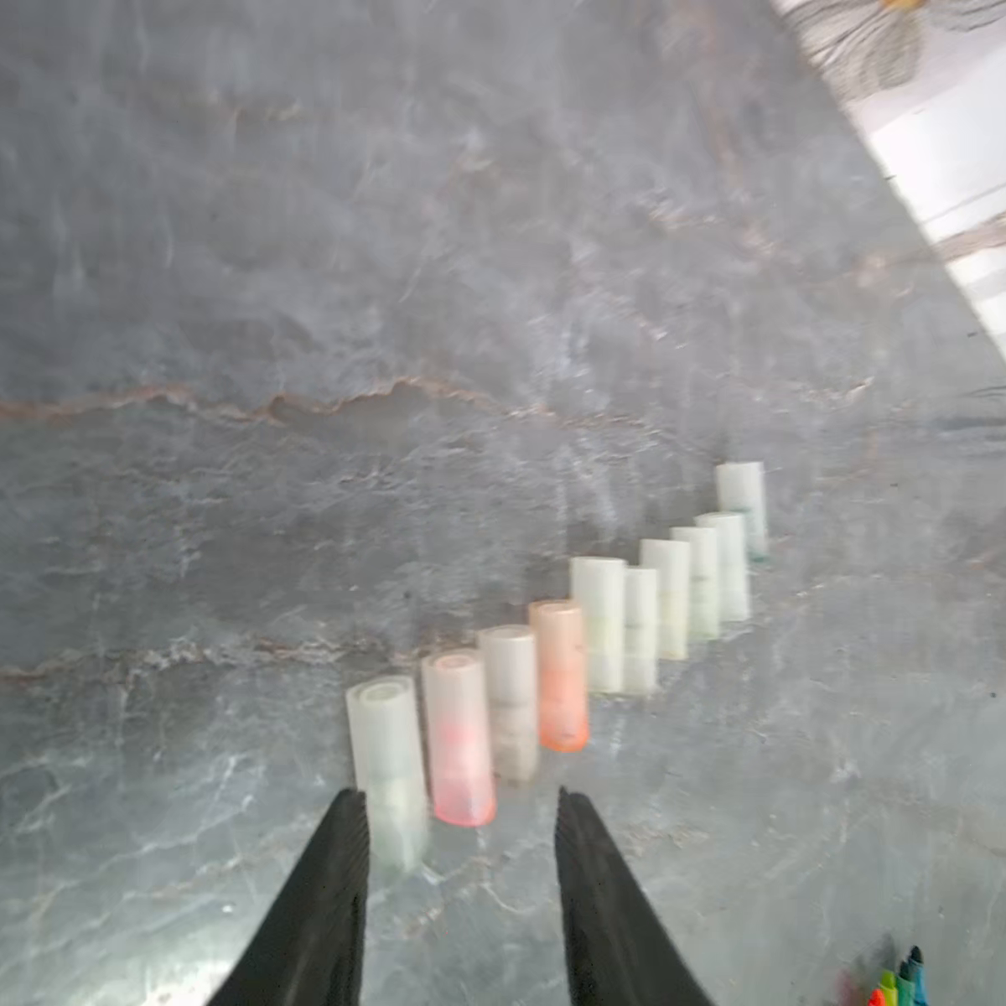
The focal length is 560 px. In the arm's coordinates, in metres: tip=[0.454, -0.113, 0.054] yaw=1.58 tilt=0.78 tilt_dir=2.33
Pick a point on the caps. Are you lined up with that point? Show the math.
Caps: pixel (557, 671)
Spot straight below the gripper: (353, 743)
Error right in the picture ≈ 0.055 m
Error up in the picture ≈ 0.008 m
Picture right, in the arm's axes = (cos(yaw), sin(yaw)) = (cos(1.58), sin(1.58)) = (-0.009, 1.000)
Picture up, in the arm's axes = (-sin(yaw), cos(yaw)) = (-1.000, -0.009)
Move = error right · picture right + error up · picture up = 0.055 · (-0.009, 1.000) + 0.008 · (-1.000, -0.009) = (-0.008, 0.055) m
Goal = tip + move = (0.454, -0.113) + (-0.008, 0.055) = (0.446, -0.058) m
Length of the move = √((-0.008)² + 0.055²) = 0.056 m
Lined up (within 0.02 m)? 0.056 ≥ 0.02, so no
